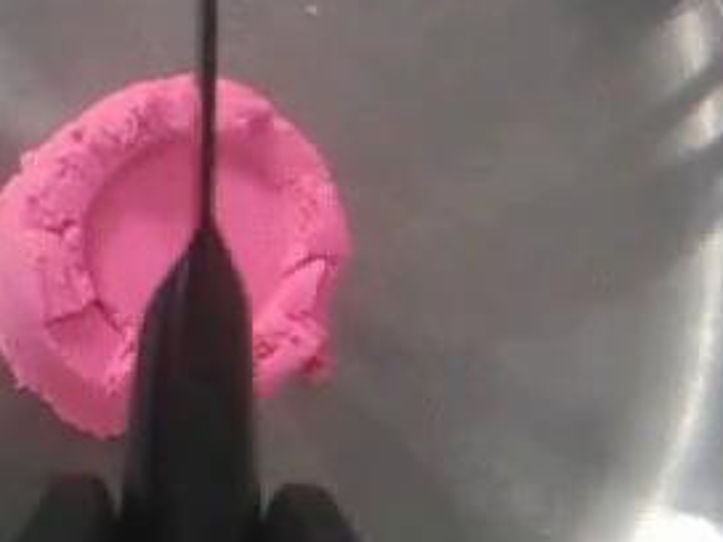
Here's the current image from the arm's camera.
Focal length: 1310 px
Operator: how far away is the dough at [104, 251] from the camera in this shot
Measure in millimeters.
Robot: 234 mm
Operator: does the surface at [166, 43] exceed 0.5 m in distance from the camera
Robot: no
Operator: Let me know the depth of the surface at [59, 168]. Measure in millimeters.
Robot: 232 mm
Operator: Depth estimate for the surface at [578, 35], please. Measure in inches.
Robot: 12.1 in
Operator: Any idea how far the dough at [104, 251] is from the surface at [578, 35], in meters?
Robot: 0.129 m
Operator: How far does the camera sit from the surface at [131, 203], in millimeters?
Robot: 238 mm
